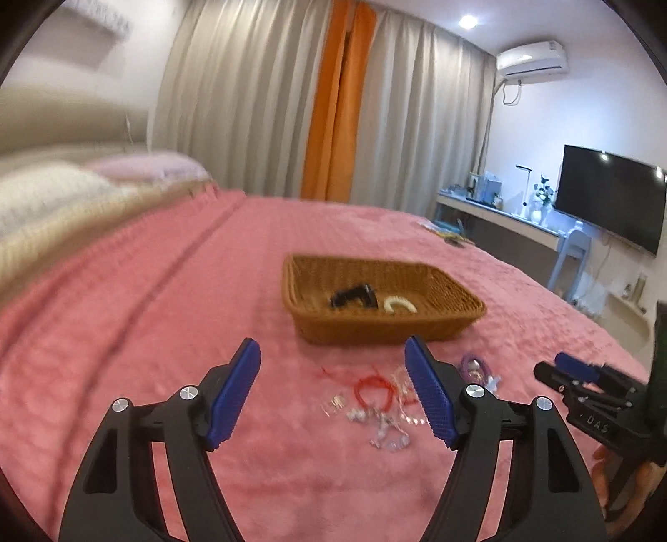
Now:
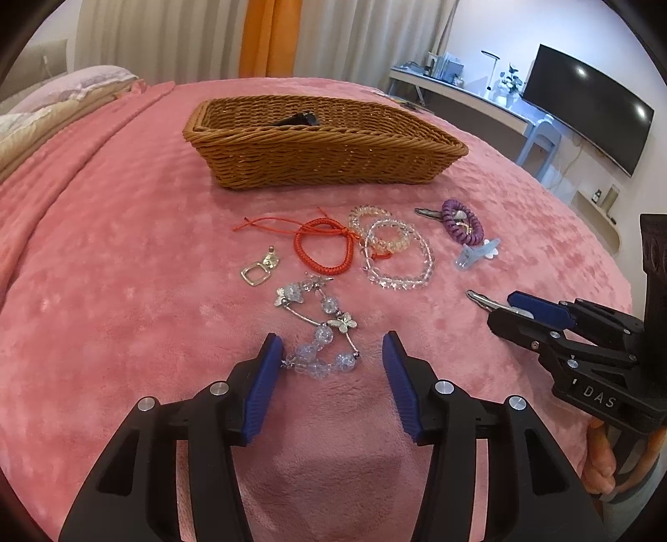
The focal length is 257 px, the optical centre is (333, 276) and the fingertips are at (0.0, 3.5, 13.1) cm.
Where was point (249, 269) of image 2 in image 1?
[325, 404]
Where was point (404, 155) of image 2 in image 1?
[436, 324]
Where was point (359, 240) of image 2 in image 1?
[396, 391]
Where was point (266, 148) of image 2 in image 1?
[341, 325]
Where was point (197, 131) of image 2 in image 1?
[293, 304]
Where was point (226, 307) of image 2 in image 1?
[310, 425]
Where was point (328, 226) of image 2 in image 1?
[377, 381]
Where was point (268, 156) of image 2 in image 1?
[341, 329]
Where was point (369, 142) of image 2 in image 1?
[409, 324]
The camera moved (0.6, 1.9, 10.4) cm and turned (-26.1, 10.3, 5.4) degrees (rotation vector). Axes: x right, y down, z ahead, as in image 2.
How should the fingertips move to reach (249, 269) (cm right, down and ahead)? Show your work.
Same point in image 1: (325, 404)
Lens distortion: too large to triangulate
Depth by eye ≈ 14.7 cm
Right of the camera ≈ -5.0 cm
Down from the camera ≈ -0.4 cm
Offset = (right, down, depth) - fingertips = (-5.0, -0.4, 14.7) - (0.0, 3.5, 13.1) = (-5.0, -3.9, 1.6) cm
Between the fingers? no
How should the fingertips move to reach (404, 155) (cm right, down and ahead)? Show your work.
Same point in image 1: (436, 324)
Lens distortion: too large to triangulate
Depth by eye ≈ 21.7 cm
Right of the camera ≈ 6.7 cm
Down from the camera ≈ -11.3 cm
Offset = (right, down, depth) - fingertips = (6.7, -11.3, 21.7) - (0.0, 3.5, 13.1) = (6.7, -14.8, 8.6) cm
Between the fingers? no
